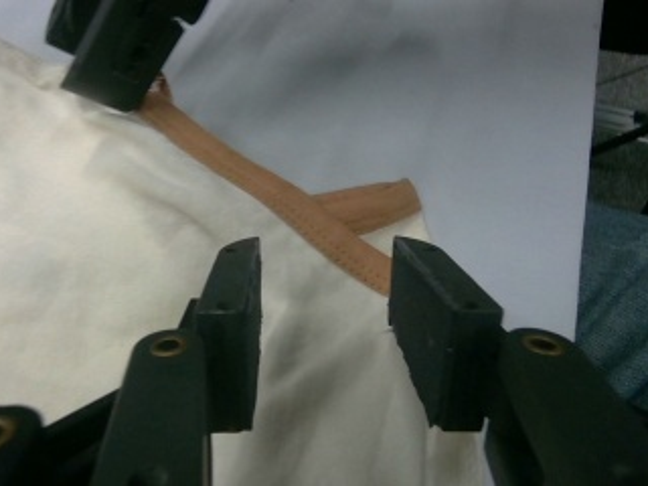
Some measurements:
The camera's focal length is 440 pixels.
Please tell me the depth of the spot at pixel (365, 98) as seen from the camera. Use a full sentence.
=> The spot at pixel (365, 98) has a depth from the camera of 192 millimeters.
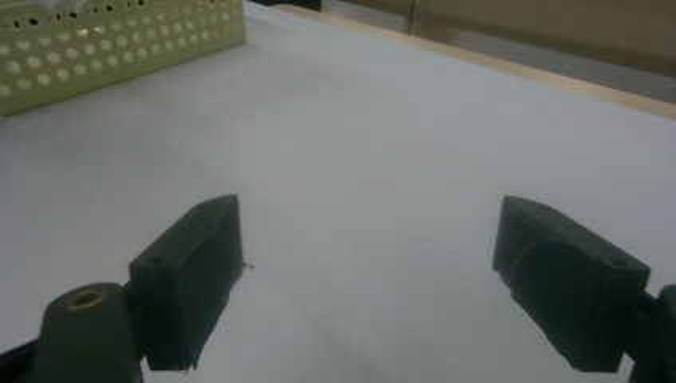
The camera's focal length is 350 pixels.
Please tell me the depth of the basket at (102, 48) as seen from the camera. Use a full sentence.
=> The basket at (102, 48) has a depth from the camera of 332 millimeters.
